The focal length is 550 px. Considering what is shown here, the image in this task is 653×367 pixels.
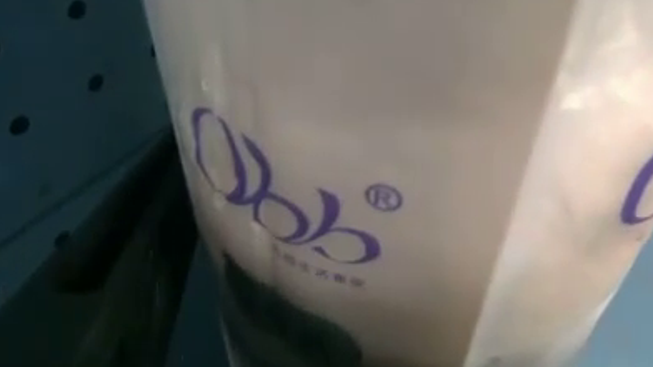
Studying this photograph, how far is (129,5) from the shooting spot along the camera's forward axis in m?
0.18

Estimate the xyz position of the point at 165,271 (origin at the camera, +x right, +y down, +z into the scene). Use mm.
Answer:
(-27, 15, 98)

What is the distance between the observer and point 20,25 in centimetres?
15.6

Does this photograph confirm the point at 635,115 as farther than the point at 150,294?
No

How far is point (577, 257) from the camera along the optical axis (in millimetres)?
65

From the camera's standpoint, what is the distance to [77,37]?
17.2 centimetres

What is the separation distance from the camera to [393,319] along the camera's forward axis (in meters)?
0.07

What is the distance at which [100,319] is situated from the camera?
0.08 m

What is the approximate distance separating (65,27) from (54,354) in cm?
12.5

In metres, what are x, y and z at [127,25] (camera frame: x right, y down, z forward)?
(-0.065, -0.052, 0.183)

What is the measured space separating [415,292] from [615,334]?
7.67 inches

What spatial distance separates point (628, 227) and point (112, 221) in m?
0.08

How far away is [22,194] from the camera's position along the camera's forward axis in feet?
0.59

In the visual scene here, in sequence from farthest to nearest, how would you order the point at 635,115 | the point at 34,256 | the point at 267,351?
the point at 34,256 > the point at 267,351 > the point at 635,115

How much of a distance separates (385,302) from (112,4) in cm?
14.7

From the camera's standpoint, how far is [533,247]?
0.204 feet

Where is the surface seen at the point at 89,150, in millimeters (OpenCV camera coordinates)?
(-79, -11, 193)

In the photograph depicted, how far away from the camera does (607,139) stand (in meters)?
0.05

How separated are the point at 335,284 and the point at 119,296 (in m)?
0.03

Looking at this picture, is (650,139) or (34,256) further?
(34,256)

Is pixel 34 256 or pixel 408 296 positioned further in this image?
pixel 34 256

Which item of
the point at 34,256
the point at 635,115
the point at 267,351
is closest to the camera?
the point at 635,115

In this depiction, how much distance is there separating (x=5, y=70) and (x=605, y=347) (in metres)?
0.23
